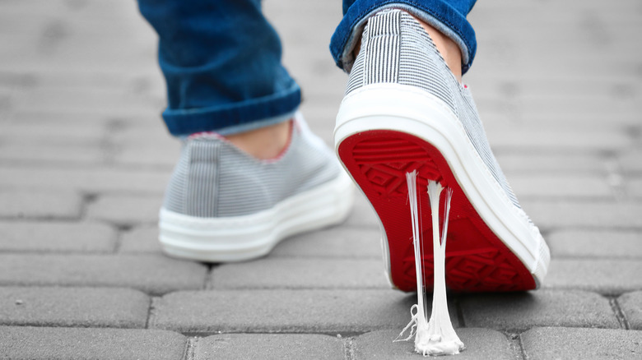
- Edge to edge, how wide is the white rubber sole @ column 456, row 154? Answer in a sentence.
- I'd put it at 0.082 m.
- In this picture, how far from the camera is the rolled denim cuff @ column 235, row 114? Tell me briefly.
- About 0.889 m.
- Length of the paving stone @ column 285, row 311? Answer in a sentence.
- I'd put the paving stone @ column 285, row 311 at 0.206 m.
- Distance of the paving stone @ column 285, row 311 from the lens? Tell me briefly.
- Maybe 0.793 m.
